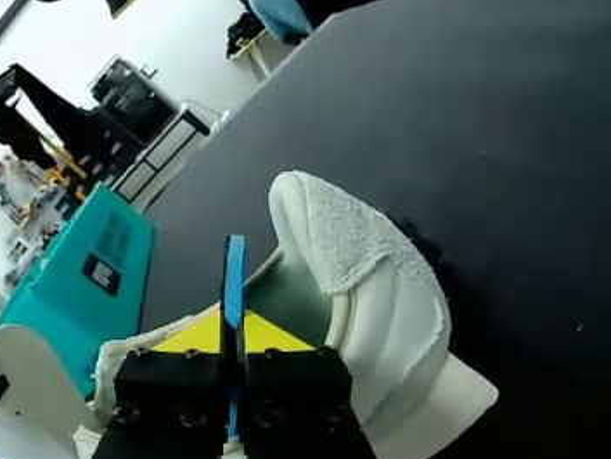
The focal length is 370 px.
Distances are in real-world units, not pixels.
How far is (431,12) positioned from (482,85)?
23.6 centimetres

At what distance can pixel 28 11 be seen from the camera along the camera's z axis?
6.585 feet

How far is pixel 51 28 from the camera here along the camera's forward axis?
214.5 centimetres

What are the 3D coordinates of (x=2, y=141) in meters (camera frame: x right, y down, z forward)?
(-2.046, -0.540, 1.812)

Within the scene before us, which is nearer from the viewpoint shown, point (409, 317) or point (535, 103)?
point (409, 317)

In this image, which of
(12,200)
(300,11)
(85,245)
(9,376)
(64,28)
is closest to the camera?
(9,376)

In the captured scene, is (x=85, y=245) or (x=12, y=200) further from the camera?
(x=12, y=200)

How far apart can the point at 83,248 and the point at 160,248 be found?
0.477ft

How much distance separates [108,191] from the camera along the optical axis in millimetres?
597

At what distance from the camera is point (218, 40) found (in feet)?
8.601

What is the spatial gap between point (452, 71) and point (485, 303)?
237mm

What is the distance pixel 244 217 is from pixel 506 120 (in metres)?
0.296

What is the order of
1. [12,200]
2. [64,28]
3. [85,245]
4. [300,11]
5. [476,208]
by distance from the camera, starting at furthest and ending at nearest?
[12,200], [64,28], [300,11], [85,245], [476,208]

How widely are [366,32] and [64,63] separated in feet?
9.458

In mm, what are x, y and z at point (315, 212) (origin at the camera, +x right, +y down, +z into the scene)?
(3, -5, 103)

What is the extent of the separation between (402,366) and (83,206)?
1.783 ft

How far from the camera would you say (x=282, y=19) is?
177.8cm

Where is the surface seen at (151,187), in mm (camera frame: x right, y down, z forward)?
(-1347, -347, 2998)

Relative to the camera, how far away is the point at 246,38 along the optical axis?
2291 mm

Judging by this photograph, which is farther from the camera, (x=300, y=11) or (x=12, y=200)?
(x=12, y=200)

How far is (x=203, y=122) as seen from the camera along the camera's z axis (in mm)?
2811

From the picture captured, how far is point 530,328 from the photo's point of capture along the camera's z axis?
5.45 inches

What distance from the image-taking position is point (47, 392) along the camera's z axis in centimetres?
11.0
